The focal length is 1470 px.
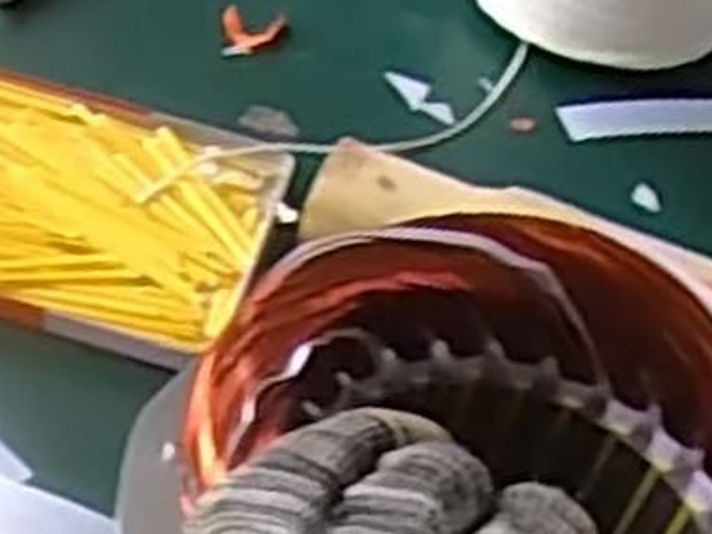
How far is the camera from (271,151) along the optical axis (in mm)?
547

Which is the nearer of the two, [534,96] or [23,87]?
[23,87]

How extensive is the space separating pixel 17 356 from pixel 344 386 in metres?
0.18

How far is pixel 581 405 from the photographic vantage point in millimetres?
330

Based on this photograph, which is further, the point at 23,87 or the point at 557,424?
the point at 23,87

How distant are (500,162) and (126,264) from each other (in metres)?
0.17

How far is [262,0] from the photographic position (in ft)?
2.07

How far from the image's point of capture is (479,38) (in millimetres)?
636

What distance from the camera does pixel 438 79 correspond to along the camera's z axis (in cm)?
61.3

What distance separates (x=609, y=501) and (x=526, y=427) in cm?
2.4

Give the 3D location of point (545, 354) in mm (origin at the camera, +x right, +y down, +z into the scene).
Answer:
(41, 19, 330)

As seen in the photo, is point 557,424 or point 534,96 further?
point 534,96

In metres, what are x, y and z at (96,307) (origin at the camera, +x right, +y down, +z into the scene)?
(-0.084, 0.013, 0.475)

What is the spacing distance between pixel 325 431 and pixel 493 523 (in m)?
0.03

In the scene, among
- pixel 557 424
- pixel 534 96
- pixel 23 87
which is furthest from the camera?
pixel 534 96

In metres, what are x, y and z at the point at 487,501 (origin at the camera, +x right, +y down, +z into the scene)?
(0.020, 0.037, 0.237)

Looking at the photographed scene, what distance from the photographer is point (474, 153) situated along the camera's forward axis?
1.927ft

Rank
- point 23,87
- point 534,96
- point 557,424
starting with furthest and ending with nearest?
point 534,96 → point 23,87 → point 557,424

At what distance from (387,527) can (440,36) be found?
1.420ft

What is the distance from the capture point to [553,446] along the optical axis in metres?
0.34

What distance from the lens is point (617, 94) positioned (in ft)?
2.06

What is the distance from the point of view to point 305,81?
596mm
